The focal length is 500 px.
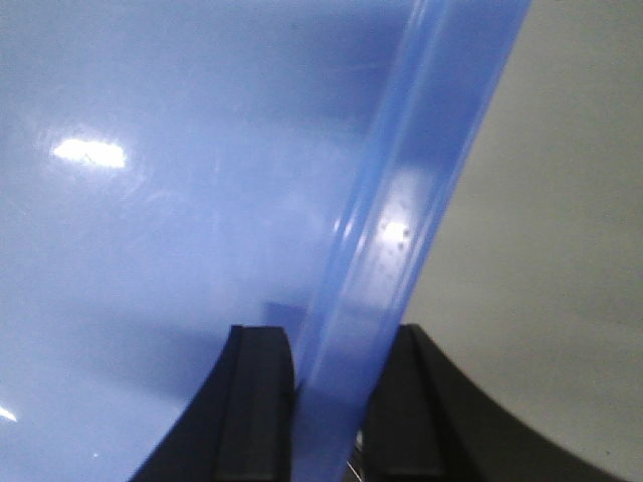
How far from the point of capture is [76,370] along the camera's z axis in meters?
0.156

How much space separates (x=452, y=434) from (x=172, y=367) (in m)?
0.108

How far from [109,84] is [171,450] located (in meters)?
0.107

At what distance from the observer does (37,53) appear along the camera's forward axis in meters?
0.141

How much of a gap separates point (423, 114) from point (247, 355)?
0.213 ft

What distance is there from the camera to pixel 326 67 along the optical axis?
0.134 meters

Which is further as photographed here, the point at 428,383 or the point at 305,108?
the point at 305,108

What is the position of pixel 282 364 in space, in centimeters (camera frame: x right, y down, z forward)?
(-0.7, 2.6, 9.2)

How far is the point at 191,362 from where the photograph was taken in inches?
6.05

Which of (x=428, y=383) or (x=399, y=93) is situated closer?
(x=428, y=383)

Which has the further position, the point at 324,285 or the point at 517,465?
the point at 324,285

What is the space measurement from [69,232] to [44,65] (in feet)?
0.157

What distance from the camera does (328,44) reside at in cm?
13.4

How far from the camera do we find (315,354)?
0.311ft

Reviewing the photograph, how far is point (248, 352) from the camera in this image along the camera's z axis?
0.312ft

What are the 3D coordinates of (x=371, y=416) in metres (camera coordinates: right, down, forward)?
(0.008, 0.032, 0.082)

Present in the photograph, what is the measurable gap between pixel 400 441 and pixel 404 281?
31mm

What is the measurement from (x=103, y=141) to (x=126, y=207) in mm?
20

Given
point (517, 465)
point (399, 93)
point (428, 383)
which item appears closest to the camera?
point (517, 465)

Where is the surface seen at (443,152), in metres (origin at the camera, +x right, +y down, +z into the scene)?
(0.025, -0.014, 0.100)

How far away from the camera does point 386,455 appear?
0.072m

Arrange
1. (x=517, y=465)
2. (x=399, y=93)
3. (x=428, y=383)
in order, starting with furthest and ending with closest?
(x=399, y=93), (x=428, y=383), (x=517, y=465)

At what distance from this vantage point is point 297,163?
0.455ft
